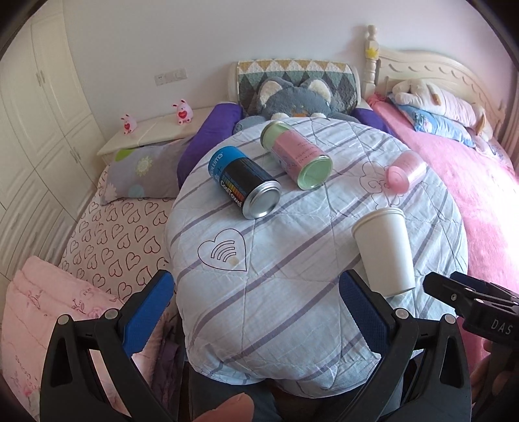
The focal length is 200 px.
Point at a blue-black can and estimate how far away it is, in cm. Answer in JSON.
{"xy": [256, 192], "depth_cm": 24.9}
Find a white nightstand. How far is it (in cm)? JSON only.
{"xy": [159, 129], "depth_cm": 115.6}
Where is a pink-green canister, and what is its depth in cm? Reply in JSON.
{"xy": [307, 164], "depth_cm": 27.5}
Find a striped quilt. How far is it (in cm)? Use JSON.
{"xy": [263, 311], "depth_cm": 20.4}
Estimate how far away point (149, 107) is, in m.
1.25
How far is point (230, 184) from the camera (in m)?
0.27
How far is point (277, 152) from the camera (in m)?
0.32
